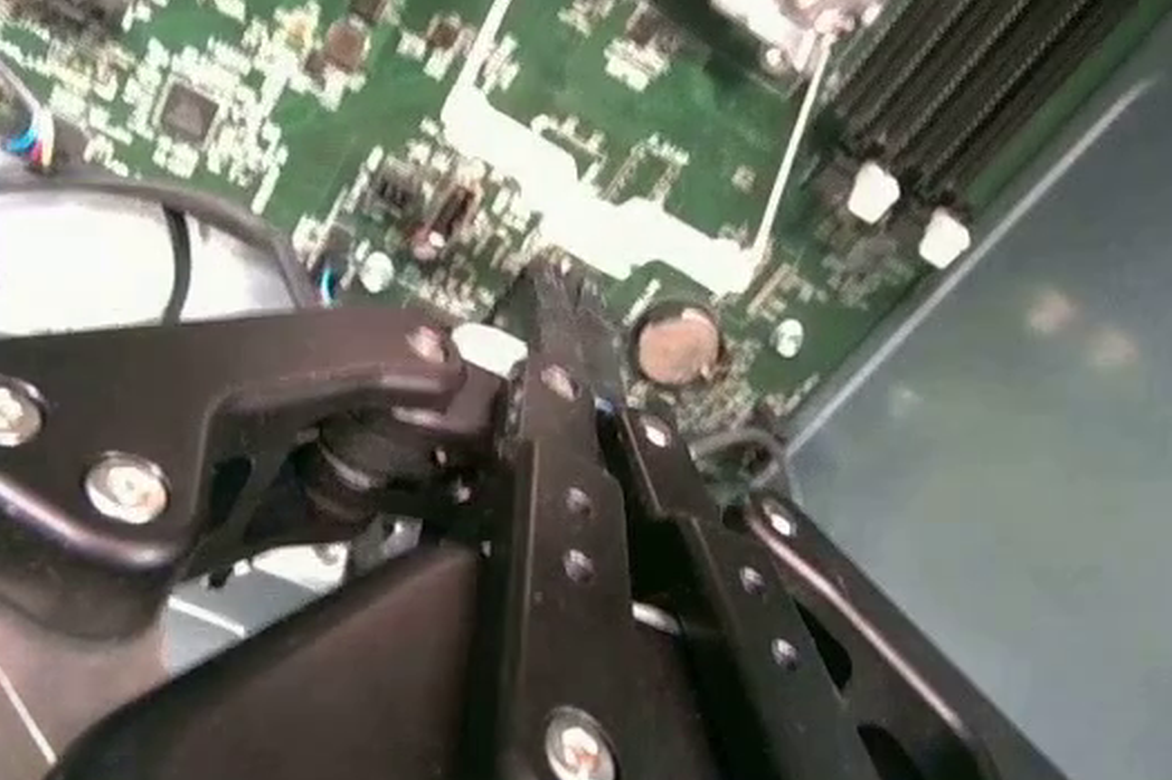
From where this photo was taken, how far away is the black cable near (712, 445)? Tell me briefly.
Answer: Maybe 215mm.
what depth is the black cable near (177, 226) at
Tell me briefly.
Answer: The camera is 206mm from the black cable near (177, 226).
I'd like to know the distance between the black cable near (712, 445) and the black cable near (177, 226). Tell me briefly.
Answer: 137mm
